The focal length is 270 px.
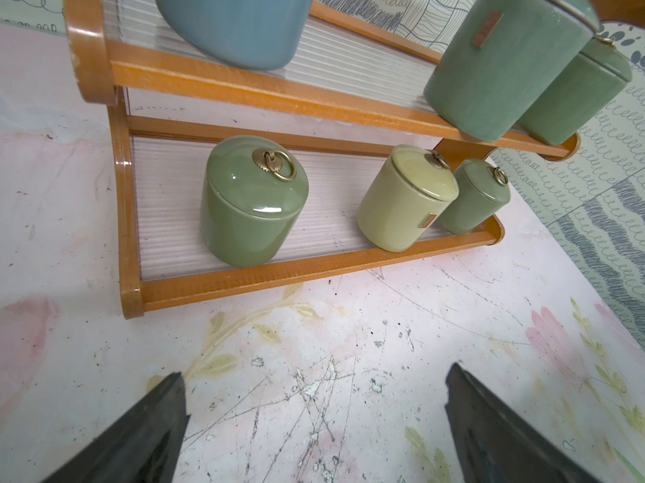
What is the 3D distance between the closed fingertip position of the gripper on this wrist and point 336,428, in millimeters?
155

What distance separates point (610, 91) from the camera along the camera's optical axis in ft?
0.876

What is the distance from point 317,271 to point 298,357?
0.238 feet

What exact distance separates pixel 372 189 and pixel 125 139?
0.735 feet

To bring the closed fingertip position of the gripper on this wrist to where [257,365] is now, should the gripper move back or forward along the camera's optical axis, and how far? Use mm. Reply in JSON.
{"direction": "forward", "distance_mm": 123}

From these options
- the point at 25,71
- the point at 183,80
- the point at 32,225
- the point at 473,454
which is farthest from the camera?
the point at 25,71

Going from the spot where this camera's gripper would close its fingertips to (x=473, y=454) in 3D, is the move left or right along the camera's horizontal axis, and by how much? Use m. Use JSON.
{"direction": "right", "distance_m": 0.047}

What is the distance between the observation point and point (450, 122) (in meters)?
0.218

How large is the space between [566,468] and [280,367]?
0.195 meters

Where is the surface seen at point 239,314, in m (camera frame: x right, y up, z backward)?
(-0.071, -0.058, -0.233)

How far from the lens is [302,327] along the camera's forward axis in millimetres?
251

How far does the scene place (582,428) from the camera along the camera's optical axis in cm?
33.7

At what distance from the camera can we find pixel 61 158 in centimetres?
23.4

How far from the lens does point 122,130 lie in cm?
19.0

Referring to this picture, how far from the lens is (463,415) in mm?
88

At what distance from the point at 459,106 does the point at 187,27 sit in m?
0.189

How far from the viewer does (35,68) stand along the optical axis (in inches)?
10.55

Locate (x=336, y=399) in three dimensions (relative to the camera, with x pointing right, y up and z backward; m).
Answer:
(0.011, -0.124, -0.232)

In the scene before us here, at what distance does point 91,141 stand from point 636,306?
0.934 metres

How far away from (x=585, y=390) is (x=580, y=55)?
0.388 m

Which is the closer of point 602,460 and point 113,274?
point 113,274

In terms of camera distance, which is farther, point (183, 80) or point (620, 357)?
point (620, 357)

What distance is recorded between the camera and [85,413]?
0.542ft

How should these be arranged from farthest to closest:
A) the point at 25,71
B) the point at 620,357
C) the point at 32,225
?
the point at 620,357 > the point at 25,71 > the point at 32,225

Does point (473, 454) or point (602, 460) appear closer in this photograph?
point (473, 454)

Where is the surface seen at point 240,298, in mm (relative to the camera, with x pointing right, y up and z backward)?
(-72, -47, -241)

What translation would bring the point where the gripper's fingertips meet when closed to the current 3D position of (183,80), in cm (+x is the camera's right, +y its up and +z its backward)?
(-5.8, 11.3, -1.7)
